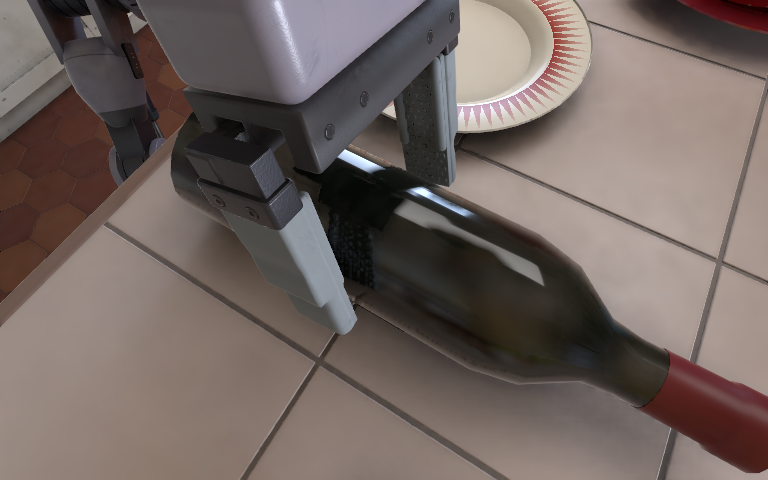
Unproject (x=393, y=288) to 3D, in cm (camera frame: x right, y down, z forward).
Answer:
(0.4, 2.1, 17.7)

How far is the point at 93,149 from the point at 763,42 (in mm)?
1755

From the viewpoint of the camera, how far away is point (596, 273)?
0.790 feet

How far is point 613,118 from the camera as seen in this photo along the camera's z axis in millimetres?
291

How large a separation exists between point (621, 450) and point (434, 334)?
11.7cm

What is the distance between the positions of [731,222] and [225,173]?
0.299 metres

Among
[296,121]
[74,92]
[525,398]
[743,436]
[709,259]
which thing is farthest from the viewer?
[74,92]

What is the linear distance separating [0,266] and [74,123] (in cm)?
57.2

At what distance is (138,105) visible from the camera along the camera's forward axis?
808 millimetres

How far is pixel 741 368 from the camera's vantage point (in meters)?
0.216

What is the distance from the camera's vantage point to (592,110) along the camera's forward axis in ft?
0.968

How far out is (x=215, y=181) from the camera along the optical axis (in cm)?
11.9

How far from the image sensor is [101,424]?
212 mm

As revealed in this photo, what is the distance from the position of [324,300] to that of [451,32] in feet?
0.372

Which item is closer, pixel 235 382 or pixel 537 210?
pixel 235 382

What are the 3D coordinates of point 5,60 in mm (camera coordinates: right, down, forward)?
(-1263, -599, 1343)

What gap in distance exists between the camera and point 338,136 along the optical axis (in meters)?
0.115

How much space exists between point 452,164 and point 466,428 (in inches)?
5.47

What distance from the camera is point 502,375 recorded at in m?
0.178

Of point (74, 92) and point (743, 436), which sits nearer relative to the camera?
point (743, 436)

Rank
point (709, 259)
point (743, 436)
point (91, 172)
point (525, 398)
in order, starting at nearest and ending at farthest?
point (743, 436)
point (525, 398)
point (709, 259)
point (91, 172)

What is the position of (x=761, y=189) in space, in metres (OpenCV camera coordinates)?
(0.246, -0.033, 0.263)

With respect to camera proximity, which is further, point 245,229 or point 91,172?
point 91,172
